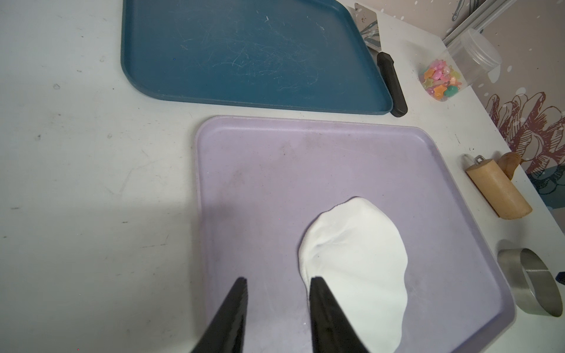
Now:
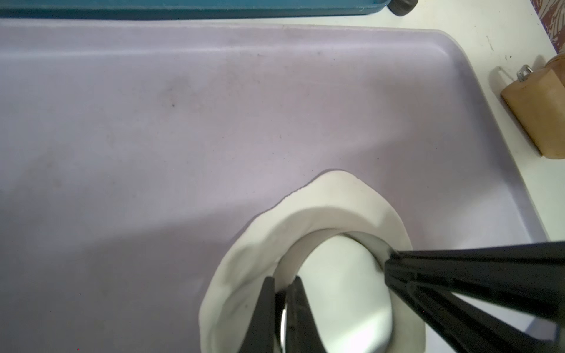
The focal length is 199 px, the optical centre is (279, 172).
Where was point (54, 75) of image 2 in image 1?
[241, 136]
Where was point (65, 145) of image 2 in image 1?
[245, 166]
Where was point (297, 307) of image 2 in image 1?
on the gripper
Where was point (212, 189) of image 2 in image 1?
[301, 196]
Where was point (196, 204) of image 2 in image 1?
[294, 201]
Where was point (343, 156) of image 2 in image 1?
[364, 190]
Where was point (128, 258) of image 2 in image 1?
[268, 220]
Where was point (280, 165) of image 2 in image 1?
[332, 189]
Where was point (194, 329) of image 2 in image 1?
[295, 262]
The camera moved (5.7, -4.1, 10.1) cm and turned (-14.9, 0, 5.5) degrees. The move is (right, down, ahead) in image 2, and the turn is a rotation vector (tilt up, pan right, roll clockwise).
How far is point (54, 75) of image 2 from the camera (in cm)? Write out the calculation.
Same point in image 1: (241, 136)
Lens distortion: small, but non-square pixels can throw off triangulation
Estimated depth ≈ 9.0 cm
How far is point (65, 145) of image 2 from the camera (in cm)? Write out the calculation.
Same point in image 1: (245, 166)
Lens distortion: small
With the camera's turn undone = (245, 166) rotated by (14.9, 0, -5.5) degrees = (241, 116)
Parallax in x = 241 - 65 = 176 px
Pixels from centre = 241 - 279 = -38 px
Depth = (focal length × move right - pixels from centre × move ahead) / parallax = (199 × 5.7 - (-38) × 10.1) / 176 = (1134.3 - (-383.8)) / 176 = 1518.1 / 176 = 8.6 cm
